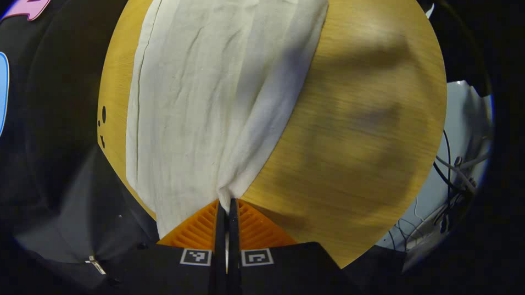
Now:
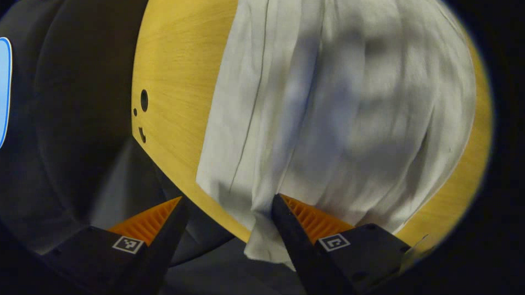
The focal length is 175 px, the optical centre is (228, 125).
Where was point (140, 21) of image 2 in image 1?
[106, 53]
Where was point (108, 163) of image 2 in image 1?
[79, 161]
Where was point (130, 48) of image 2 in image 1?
[98, 74]
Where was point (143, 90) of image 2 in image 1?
[104, 107]
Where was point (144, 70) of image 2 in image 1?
[106, 91]
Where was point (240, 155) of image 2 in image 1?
[131, 143]
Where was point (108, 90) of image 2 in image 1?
[81, 106]
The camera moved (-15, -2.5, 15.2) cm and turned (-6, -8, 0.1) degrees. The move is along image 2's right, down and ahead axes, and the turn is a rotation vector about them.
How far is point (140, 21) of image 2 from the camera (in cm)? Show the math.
In image 1: (106, 53)
Lens distortion: too large to triangulate
Depth by eye: about 39.5 cm
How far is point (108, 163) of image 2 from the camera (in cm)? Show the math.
In image 1: (79, 161)
Lens distortion: too large to triangulate
Depth by eye: about 43.6 cm
